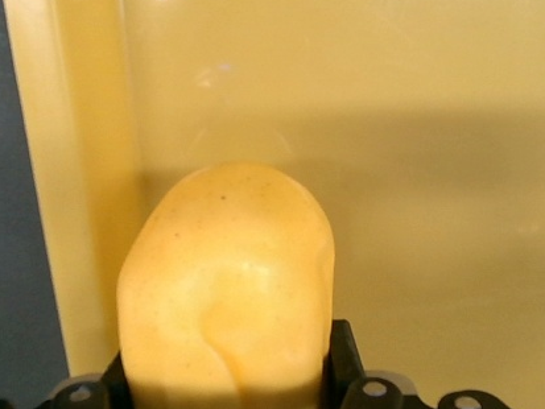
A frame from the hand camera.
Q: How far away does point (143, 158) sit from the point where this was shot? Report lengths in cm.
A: 17 cm or so.
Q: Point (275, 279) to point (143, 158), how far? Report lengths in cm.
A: Straight line: 8 cm.
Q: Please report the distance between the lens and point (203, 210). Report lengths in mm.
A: Maybe 122 mm.
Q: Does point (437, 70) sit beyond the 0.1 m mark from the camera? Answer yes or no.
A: Yes.
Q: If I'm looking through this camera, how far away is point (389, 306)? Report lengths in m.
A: Around 0.20 m.
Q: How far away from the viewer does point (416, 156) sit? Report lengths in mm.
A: Maybe 182 mm.
